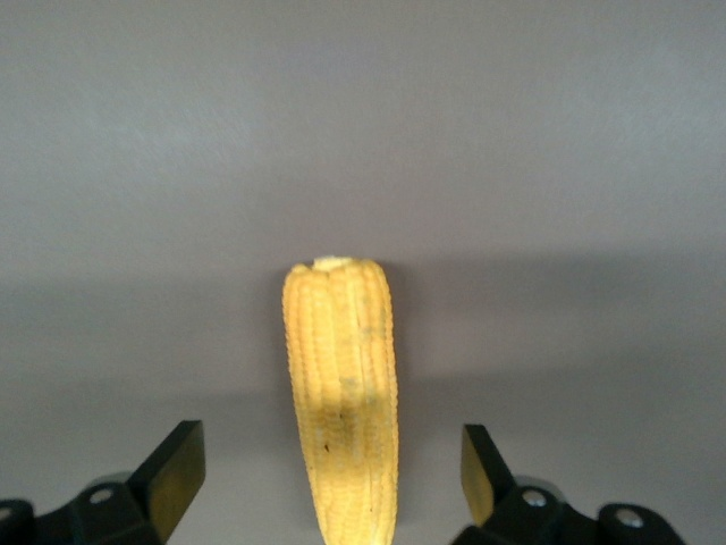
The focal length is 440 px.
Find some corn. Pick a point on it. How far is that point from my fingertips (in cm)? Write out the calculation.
Where the fingertips would meet: pixel (336, 434), depth ≈ 16.4 cm
Corn: pixel (336, 300), depth ≈ 18.9 cm
Ahead = object depth − fingertip depth = 18.9 − 16.4 = 2.5 cm
Right of the fingertips ≈ -0.2 cm
Down from the fingertips ≈ -4.9 cm
Total distance = √(ahead² + right² + down²) = √(2.5² + (-0.2)² + (-4.9)²) = 5.5 cm
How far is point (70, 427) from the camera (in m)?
0.248
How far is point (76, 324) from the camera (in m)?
0.238
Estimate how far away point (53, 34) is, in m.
0.213
